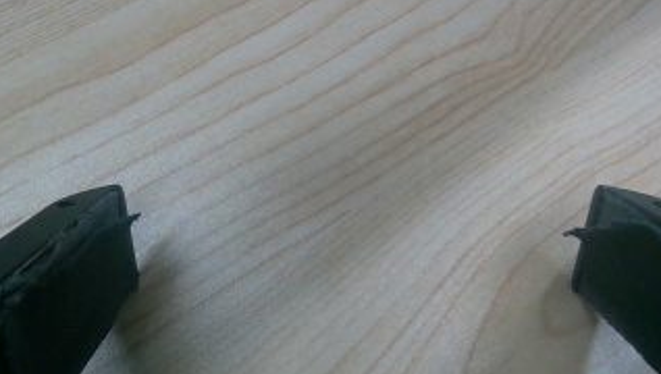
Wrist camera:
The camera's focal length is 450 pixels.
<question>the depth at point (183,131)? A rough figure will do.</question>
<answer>4 in.</answer>
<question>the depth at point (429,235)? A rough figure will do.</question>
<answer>4 in.</answer>
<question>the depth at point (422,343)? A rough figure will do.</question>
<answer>4 in.</answer>
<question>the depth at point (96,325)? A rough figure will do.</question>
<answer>3 in.</answer>
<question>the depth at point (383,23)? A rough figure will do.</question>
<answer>5 in.</answer>
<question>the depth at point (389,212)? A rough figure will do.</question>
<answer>4 in.</answer>
